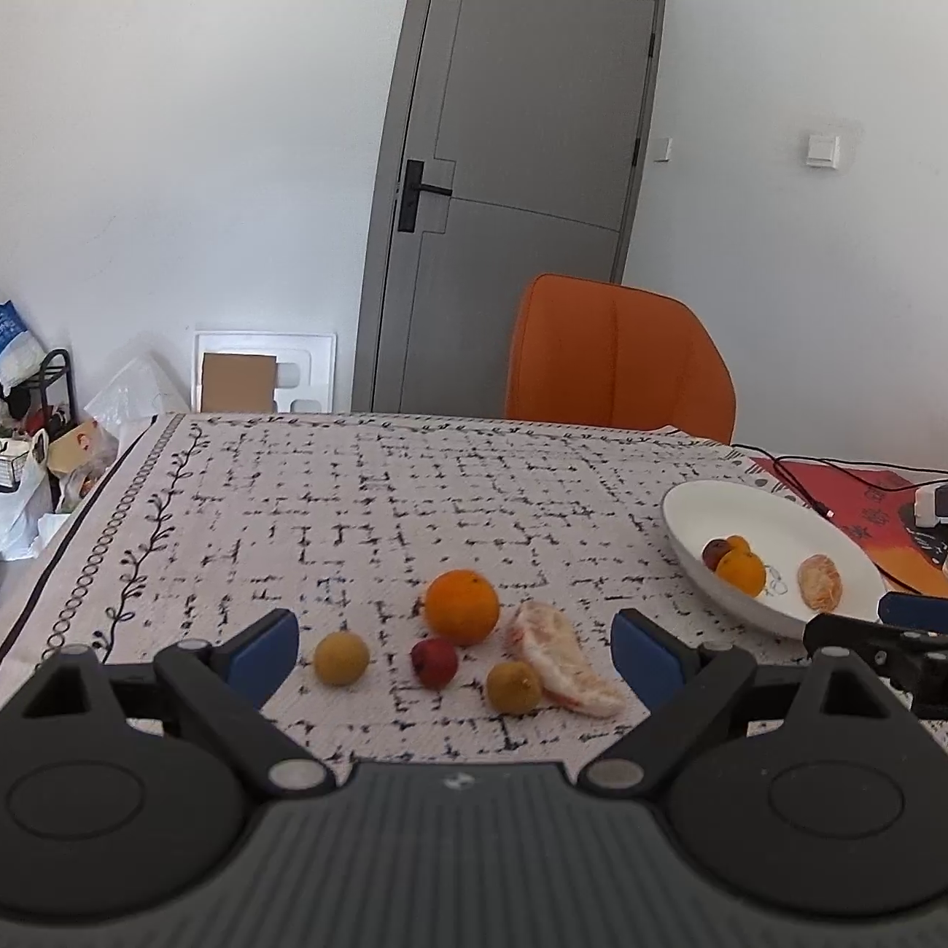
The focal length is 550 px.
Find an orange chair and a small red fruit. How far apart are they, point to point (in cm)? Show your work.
Orange chair: at (617, 358), depth ≈ 90.8 cm
Small red fruit: at (434, 662), depth ≈ 25.2 cm
Difference across the image ≈ 42.3 cm
Depth difference = 90.8 - 25.2 = 65.6 cm
Straight-line distance = √(difference across the image² + depth difference²) = √(42.3² + 65.6²) = 78.1 cm
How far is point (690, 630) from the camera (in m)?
0.316
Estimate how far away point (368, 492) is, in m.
0.411
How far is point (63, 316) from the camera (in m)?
1.374
